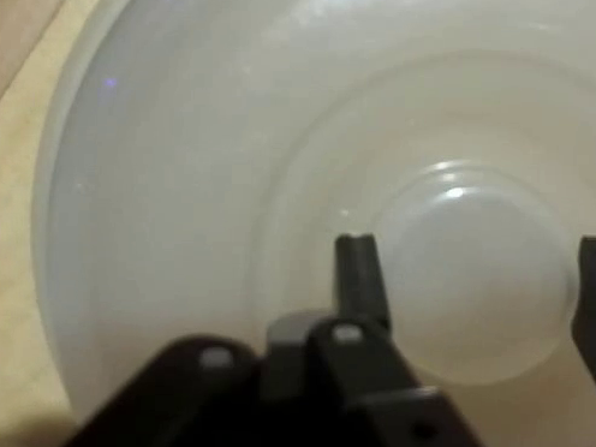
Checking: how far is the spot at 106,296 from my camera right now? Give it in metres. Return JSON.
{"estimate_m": 0.204}

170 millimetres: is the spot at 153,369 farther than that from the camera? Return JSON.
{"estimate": false}

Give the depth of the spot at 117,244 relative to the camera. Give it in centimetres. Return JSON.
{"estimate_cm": 20.3}

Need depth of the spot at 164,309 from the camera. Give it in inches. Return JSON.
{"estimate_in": 8.1}

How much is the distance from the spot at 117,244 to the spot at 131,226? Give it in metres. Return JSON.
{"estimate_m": 0.005}

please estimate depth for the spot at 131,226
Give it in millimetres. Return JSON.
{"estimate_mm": 203}

